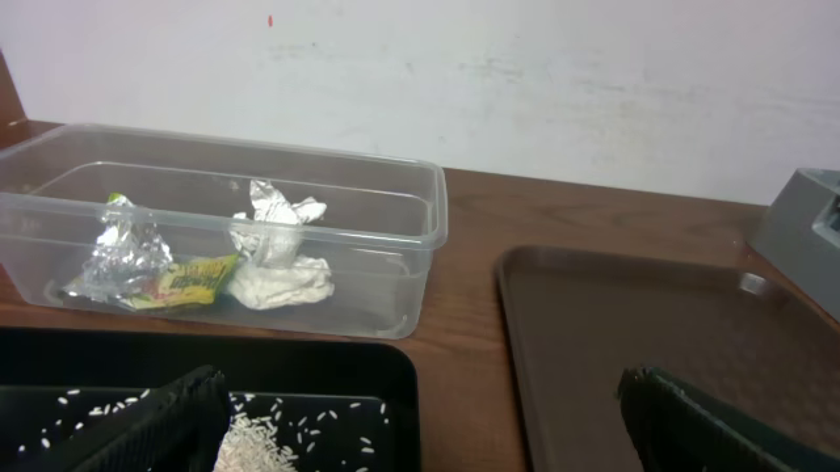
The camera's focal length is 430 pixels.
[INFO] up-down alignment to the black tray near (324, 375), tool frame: Down by 12.7 cm.
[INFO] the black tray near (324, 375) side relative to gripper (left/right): Left.
